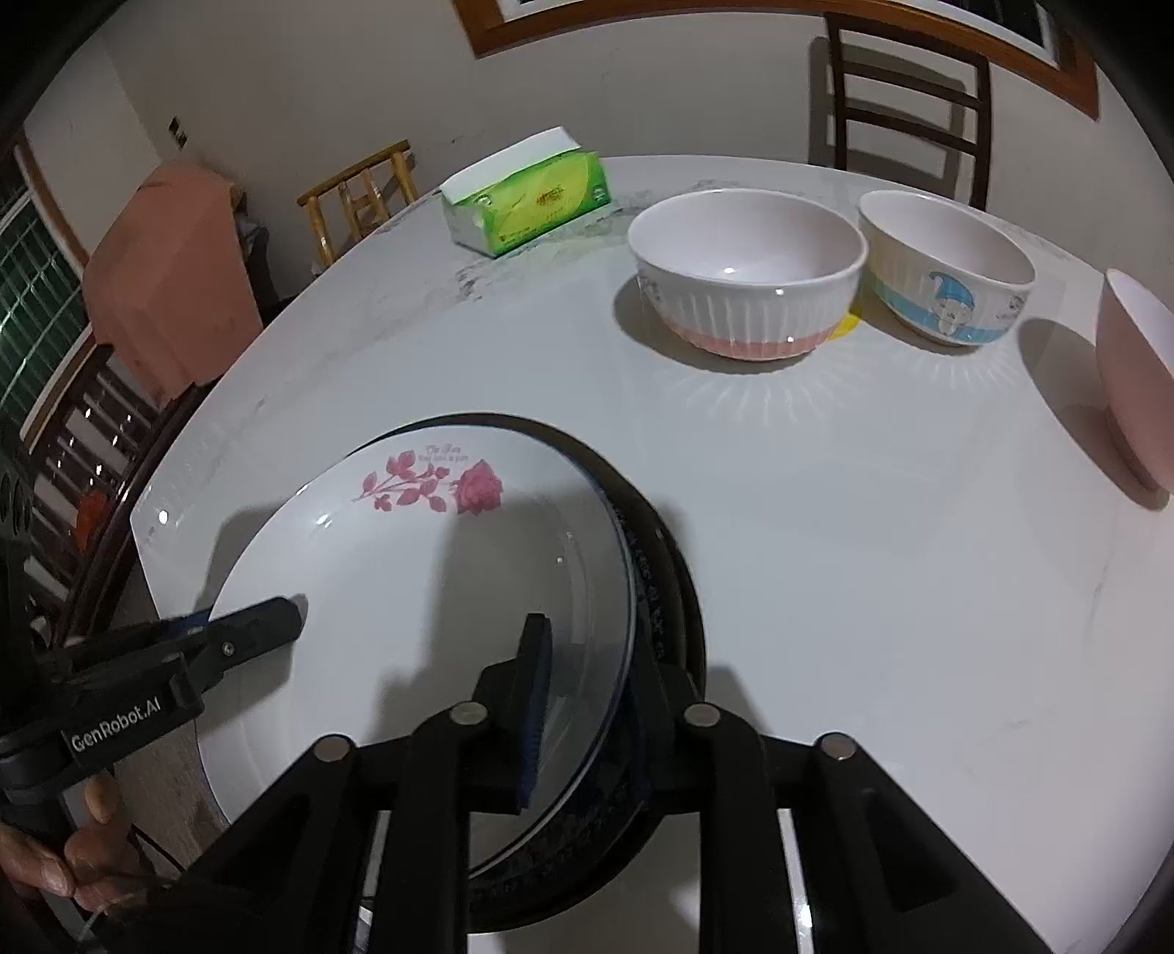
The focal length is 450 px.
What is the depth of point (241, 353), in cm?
157.4
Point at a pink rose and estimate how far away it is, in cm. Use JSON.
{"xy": [478, 488], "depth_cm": 16.7}
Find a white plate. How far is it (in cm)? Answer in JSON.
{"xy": [417, 555], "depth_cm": 17.1}
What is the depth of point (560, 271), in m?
0.301
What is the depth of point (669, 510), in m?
0.175
